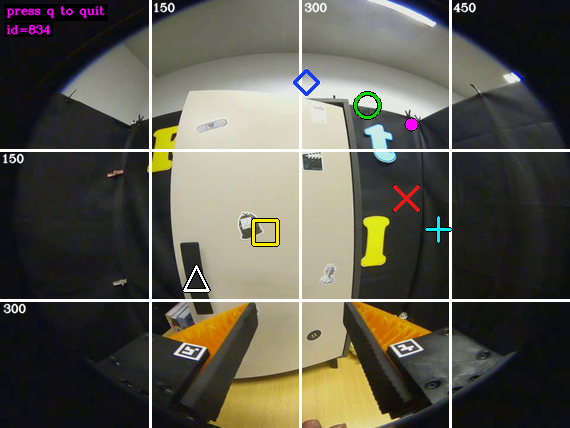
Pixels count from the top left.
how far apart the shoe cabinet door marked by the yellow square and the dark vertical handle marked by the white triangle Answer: 15.0cm
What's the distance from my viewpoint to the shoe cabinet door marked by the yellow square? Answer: 32.2cm
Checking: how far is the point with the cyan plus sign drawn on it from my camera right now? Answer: 86.0cm
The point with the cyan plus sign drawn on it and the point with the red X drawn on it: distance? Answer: 30.7cm
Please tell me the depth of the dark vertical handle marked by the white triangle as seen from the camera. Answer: 27.0cm
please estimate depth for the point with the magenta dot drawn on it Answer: 97.5cm
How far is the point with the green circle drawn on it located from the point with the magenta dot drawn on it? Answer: 35.5cm
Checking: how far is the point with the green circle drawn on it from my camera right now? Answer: 100.7cm
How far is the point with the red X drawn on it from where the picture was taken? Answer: 98.7cm
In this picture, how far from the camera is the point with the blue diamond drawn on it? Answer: 100.4cm
